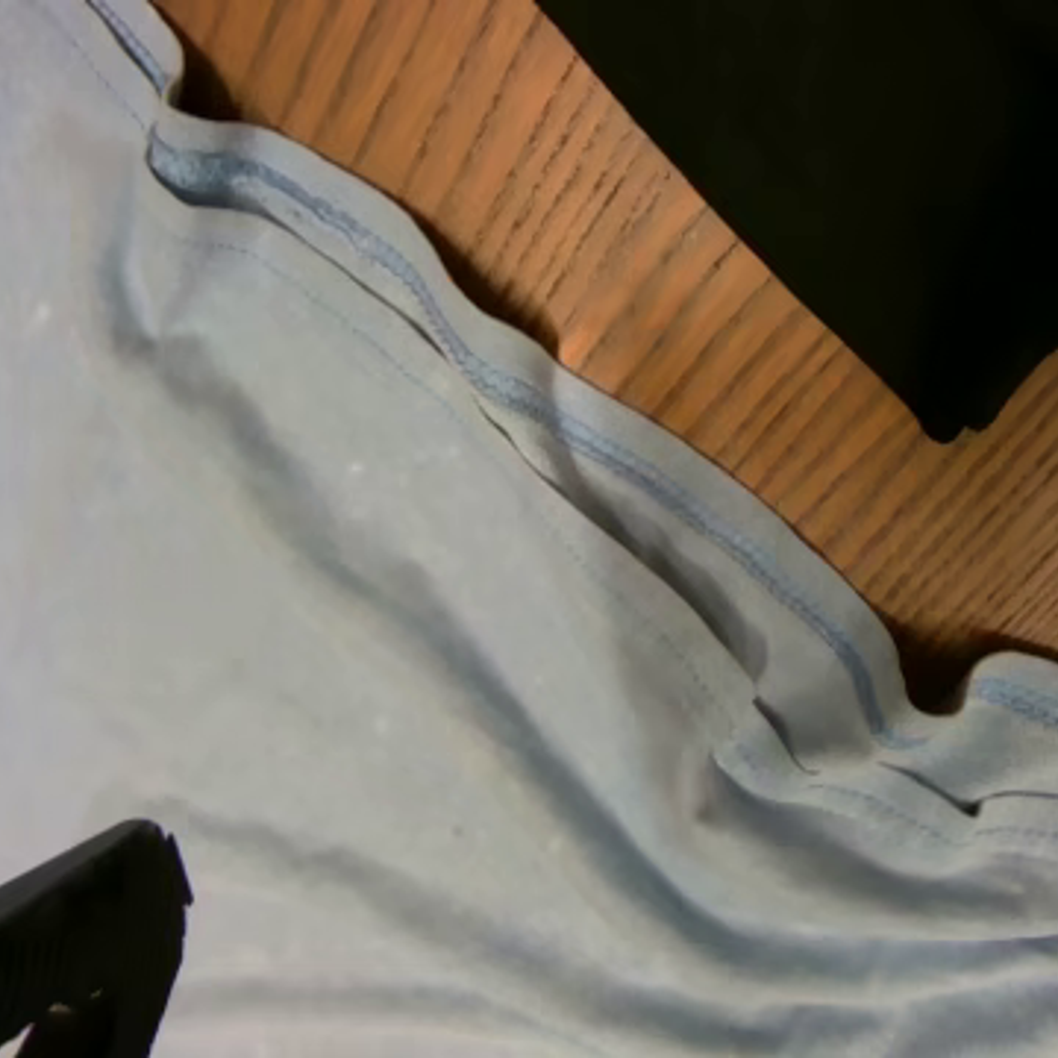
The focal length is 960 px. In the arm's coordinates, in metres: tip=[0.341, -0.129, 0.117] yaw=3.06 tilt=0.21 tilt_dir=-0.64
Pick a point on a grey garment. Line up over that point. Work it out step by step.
Grey garment: pixel (195, 545)
Going straight down, the gripper lands at: (727, 510)
Offset right in the picture ≈ -0.134 m
Offset up in the picture ≈ -0.018 m
Picture right, in the arm's axes = (cos(yaw), sin(yaw)) = (cos(3.06), sin(3.06)) = (-0.997, 0.082)
Picture up, in the arm's axes = (-sin(yaw), cos(yaw)) = (-0.082, -0.997)
Move = offset right × picture right + offset up × picture up = -0.134 × (-0.997, 0.082) + (-0.018) × (-0.082, -0.997) = (0.135, 0.007) m
Target = tip + move = (0.341, -0.129) + (0.135, 0.007) = (0.476, -0.122) m
Length of the move = √(0.135² + 0.007²) = 0.135 m
Already lined up (within 0.02 m)? 0.135 ≥ 0.02, so no
